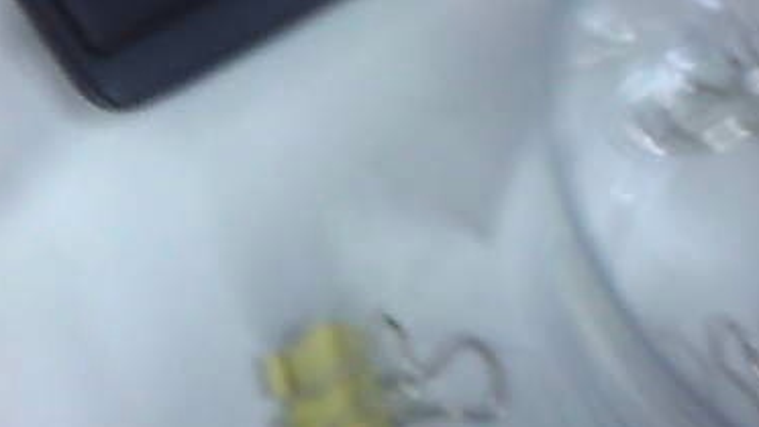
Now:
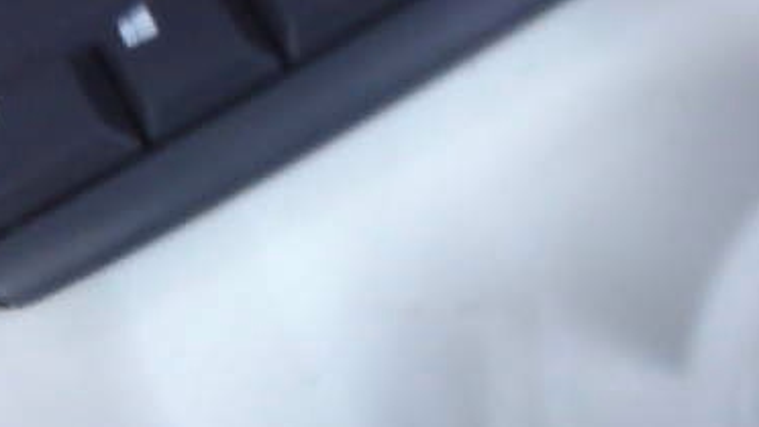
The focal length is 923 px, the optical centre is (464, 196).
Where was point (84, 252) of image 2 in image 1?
[182, 63]
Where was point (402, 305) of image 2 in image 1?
[441, 101]
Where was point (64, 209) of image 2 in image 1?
[167, 26]
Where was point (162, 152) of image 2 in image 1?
out of view
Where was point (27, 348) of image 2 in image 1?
[126, 151]
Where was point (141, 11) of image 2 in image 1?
out of view
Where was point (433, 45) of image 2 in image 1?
out of view
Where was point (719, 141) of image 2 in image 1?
out of view
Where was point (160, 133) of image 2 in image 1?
out of view
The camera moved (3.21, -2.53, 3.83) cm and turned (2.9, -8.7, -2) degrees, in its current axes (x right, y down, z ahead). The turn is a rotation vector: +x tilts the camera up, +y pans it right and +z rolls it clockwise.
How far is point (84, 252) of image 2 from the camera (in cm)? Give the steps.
In image 1: (182, 63)
Lens distortion: small
Without the rotation = (182, 63) rotated by (-2.9, 8.7, 2) degrees = (335, 107)
Shift in x = 335 - 84 = 251 px
Pixels from centre = 335 - 464 = -129 px
Depth = (focal length * move right - pixels from centre * move ahead) / shift = (923 * 3.21 - (-129) * 3.83) / 251 = (2962.83 - (-494.07)) / 251 = 3456.9 / 251 = 13.8 cm
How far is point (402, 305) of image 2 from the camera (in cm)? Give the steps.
In image 1: (441, 101)
Lens distortion: small
Without the rotation = (441, 101) rotated by (-2.9, 8.7, 2) degrees = (584, 149)
Shift in x = 584 - 402 = 182 px
Pixels from centre = 584 - 464 = 120 px
Depth = (focal length * move right - pixels from centre * move ahead) / shift = (923 * 3.21 - 120 * 3.83) / 182 = (2962.83 - 459.6) / 182 = 2503.23 / 182 = 13.8 cm
